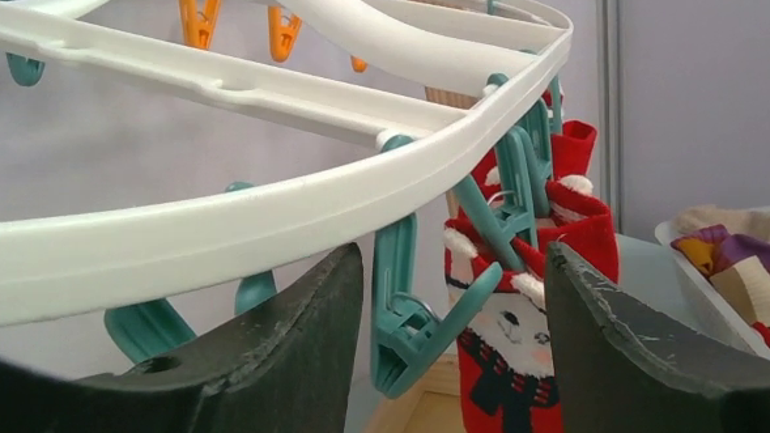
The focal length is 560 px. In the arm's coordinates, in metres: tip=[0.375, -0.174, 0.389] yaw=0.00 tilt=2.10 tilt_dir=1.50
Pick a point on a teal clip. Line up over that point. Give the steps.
Teal clip: pixel (412, 334)
Where the gripper would land: (453, 253)
Offset right in the image ~ -0.013 m
Offset up in the image ~ -0.007 m
Image right, in the arm's axes = (cos(yaw), sin(yaw)) = (cos(0.00), sin(0.00)) = (1.000, 0.000)
Image up, in the arm's axes = (-sin(yaw), cos(yaw)) = (0.000, 1.000)
Move = offset right * image right + offset up * image up = -0.013 * (1.000, 0.000) + (-0.007) * (0.000, 1.000) = (-0.013, -0.007) m
New position = tip + move = (0.375, -0.174) + (-0.013, -0.007) = (0.362, -0.181) m
Distance to move = sqrt((-0.013)**2 + (-0.007)**2) = 0.015 m
Already lined up (within 0.02 m)? 0.015 < 0.02, so yes
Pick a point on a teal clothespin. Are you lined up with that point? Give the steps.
Teal clothespin: pixel (149, 331)
Where the gripper would land: (453, 253)
Offset right in the image ~ -0.055 m
Offset up in the image ~ -0.045 m
Image right, in the arm's axes = (cos(yaw), sin(yaw)) = (cos(0.00), sin(0.00)) = (1.000, 0.000)
Image up, in the arm's axes = (-sin(yaw), cos(yaw)) = (0.000, 1.000)
Move = offset right * image right + offset up * image up = -0.055 * (1.000, 0.000) + (-0.045) * (0.000, 1.000) = (-0.055, -0.045) m
New position = tip + move = (0.375, -0.174) + (-0.055, -0.045) = (0.320, -0.219) m
Distance to move = sqrt((-0.055)**2 + (-0.045)**2) = 0.071 m
Lined up (within 0.02 m)? 0.071 >= 0.02, so no
